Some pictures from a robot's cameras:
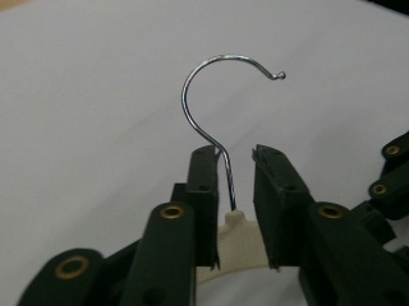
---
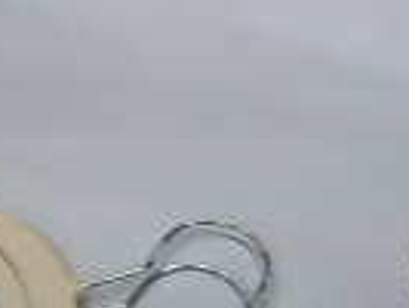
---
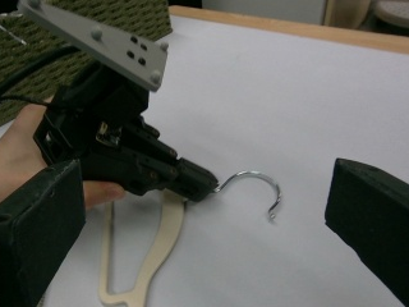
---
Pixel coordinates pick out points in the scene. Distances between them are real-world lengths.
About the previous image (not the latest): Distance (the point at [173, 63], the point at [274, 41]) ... 6.3 cm.
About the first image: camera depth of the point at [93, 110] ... 21.8 cm.
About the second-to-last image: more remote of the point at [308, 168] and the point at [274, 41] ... The point at [274, 41].
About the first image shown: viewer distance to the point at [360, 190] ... 18.1 cm.
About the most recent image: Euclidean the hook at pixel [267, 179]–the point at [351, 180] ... 16.4 cm.
